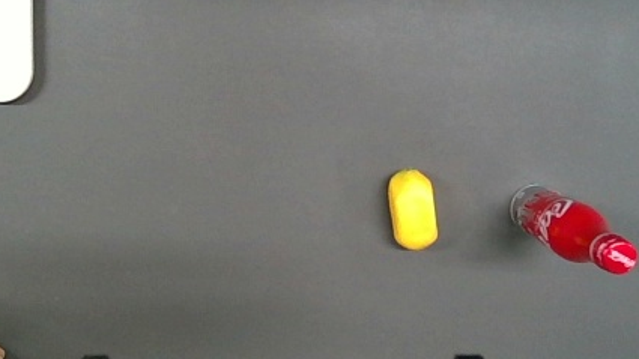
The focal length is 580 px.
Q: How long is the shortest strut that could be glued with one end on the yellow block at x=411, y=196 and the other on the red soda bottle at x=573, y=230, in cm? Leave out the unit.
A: 7.8
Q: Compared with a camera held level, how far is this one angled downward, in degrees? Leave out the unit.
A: 81
